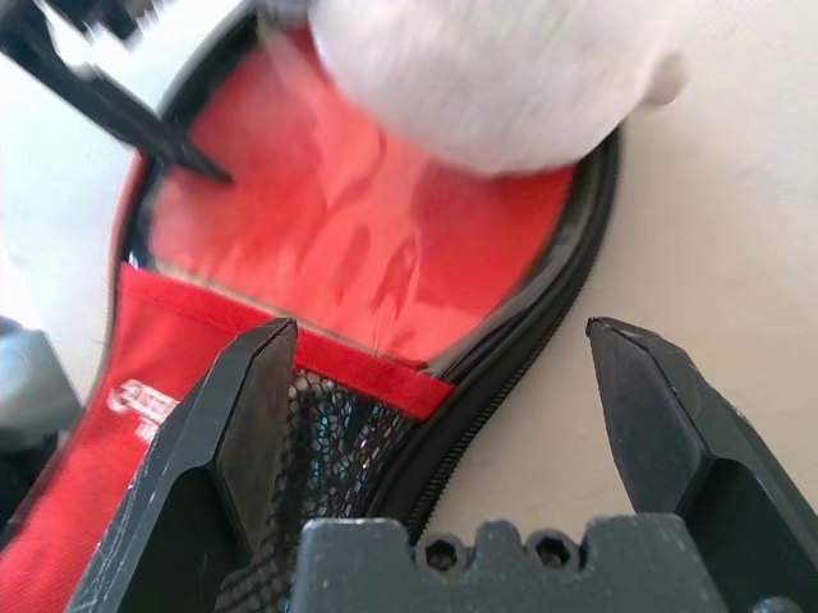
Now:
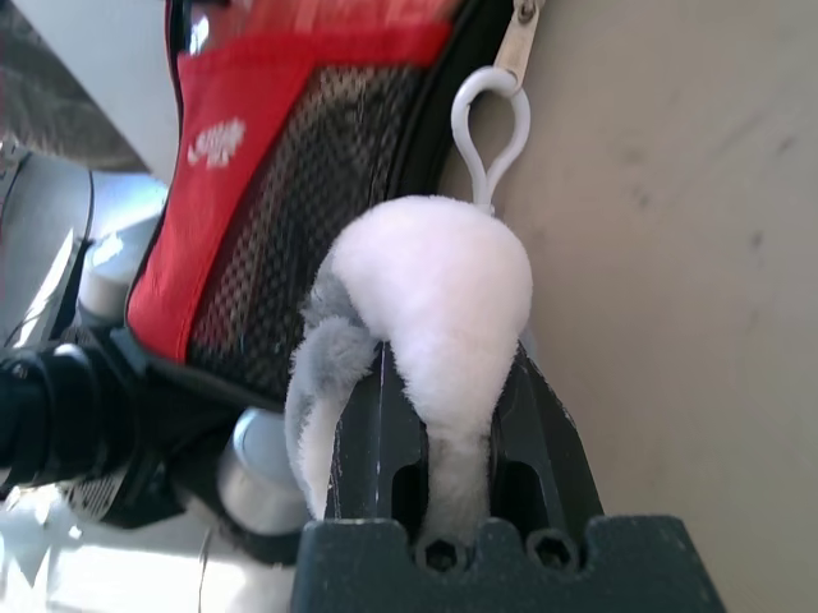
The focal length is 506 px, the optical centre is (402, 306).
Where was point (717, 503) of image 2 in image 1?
out of view
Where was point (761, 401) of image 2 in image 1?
out of view
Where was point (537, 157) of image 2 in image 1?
[516, 493]
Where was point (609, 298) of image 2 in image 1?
out of view
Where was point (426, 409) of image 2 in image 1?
out of view
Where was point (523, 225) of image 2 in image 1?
hidden
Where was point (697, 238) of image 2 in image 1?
out of view
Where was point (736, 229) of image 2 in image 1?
out of view
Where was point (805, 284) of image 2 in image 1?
out of view
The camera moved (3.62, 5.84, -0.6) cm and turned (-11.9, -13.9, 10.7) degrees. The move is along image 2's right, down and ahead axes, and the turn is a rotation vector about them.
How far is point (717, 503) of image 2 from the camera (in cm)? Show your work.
Same point in image 1: out of view, so can't triangulate
Depth by eye ≈ 11.5 cm
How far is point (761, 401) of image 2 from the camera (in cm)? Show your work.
Same point in image 1: out of view, so can't triangulate
Depth by eye ≈ 11.3 cm
